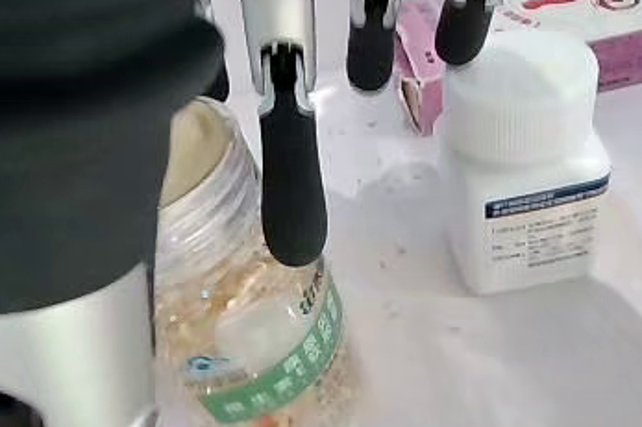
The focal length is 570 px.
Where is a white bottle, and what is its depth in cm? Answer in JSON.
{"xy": [526, 167], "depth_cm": 14.0}
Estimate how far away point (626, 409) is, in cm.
14.2
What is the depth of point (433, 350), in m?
0.163
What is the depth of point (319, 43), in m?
0.267
